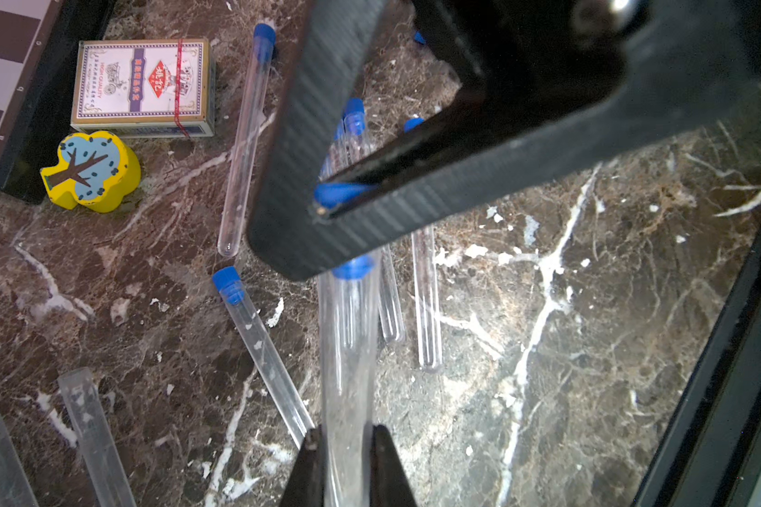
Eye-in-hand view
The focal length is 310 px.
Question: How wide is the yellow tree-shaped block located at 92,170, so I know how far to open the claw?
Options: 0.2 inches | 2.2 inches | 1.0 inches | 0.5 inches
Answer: 2.2 inches

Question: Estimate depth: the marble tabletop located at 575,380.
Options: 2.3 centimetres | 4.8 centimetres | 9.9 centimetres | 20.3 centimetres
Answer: 20.3 centimetres

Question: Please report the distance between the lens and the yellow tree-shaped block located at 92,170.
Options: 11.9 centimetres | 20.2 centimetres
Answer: 20.2 centimetres

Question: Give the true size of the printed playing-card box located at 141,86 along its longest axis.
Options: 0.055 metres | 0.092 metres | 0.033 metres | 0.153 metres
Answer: 0.092 metres

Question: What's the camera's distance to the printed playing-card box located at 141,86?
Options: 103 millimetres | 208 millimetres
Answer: 208 millimetres

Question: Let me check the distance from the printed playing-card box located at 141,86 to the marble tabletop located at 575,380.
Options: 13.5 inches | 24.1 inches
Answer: 13.5 inches

